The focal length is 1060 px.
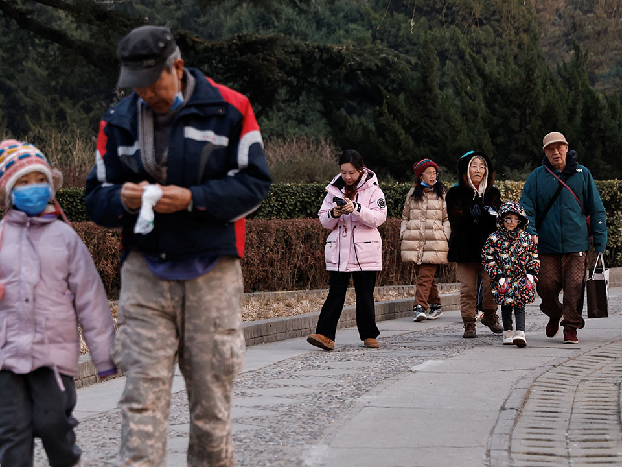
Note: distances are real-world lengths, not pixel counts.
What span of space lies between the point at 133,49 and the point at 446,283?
12.5m

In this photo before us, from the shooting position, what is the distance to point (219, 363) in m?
4.03

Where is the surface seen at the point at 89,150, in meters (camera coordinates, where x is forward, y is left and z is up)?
(25.35, 5.33, 1.99)

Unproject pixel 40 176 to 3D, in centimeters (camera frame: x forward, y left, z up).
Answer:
(445, 115, 24)

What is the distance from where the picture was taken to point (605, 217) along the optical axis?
9865mm

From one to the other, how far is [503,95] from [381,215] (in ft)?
51.6

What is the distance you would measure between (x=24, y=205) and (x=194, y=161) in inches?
32.3

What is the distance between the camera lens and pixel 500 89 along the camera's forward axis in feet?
81.1

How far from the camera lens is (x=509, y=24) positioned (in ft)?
32.2

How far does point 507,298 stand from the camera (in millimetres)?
9843

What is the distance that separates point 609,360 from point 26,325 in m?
6.19

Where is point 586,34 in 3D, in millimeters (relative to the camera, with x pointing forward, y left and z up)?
(32743, -8462, 6112)

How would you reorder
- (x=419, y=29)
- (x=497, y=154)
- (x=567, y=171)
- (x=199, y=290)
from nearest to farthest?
(x=199, y=290), (x=567, y=171), (x=497, y=154), (x=419, y=29)

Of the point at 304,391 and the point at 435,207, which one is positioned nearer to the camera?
the point at 304,391

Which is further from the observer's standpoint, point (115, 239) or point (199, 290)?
point (115, 239)

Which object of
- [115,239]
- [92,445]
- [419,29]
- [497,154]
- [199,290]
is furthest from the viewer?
[419,29]

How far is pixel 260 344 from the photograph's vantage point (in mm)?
10397

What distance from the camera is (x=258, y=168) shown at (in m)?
4.07

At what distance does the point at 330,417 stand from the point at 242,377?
1851 millimetres

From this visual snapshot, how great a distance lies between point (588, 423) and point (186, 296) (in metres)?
3.22

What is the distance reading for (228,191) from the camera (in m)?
3.94

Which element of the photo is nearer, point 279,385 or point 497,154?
point 279,385

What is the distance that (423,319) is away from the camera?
12.7 meters
